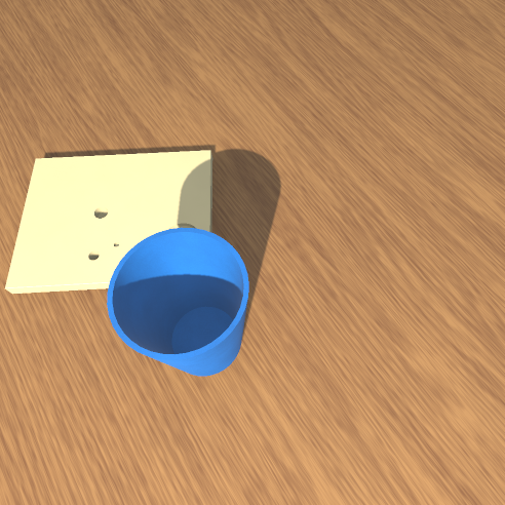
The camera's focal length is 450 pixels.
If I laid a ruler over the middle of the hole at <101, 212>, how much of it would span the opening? Around 1.2 cm
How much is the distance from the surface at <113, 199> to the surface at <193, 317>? Around 12.9 cm
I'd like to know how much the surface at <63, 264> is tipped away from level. Around 0°
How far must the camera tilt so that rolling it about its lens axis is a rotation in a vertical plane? Around 64°
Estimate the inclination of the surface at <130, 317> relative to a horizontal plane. Around 83°
